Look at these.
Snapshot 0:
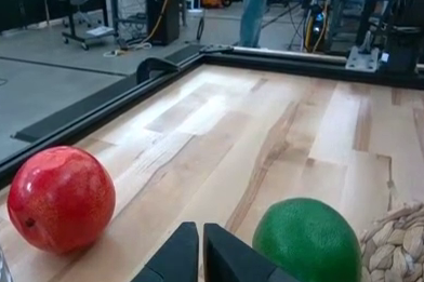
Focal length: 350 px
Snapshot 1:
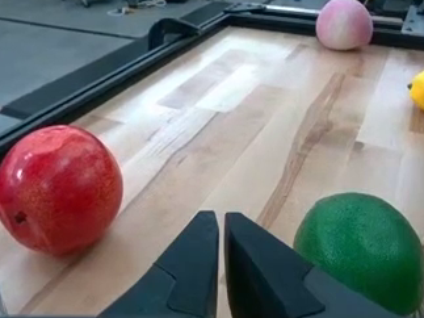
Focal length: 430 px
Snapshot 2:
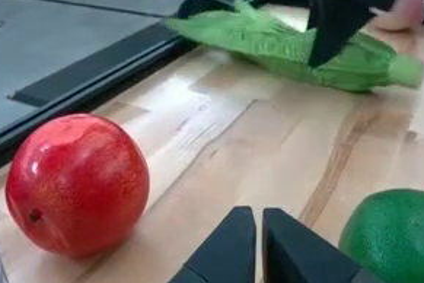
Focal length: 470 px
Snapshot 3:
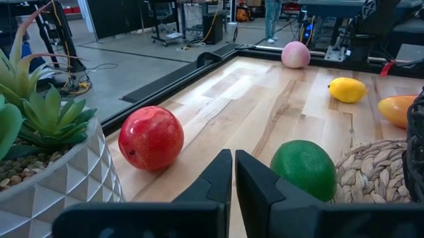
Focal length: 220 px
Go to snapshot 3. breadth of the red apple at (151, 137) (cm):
7.9
